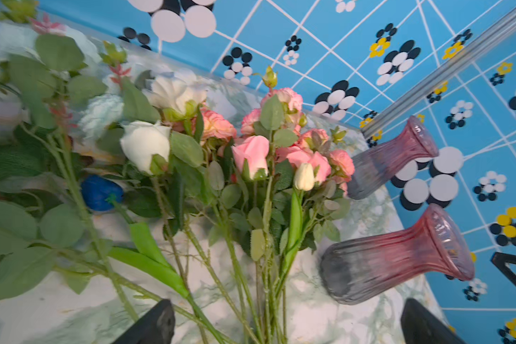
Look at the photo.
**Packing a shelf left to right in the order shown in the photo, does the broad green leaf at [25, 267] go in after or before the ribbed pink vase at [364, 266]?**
before

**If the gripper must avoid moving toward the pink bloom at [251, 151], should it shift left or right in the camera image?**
right

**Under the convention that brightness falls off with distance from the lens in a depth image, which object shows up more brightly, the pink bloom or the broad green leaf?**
the broad green leaf

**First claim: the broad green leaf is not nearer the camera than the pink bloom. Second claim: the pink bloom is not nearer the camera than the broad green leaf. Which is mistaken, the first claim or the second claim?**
the first claim

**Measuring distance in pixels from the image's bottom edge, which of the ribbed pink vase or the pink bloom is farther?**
the pink bloom

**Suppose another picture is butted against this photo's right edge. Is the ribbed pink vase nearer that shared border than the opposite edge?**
yes

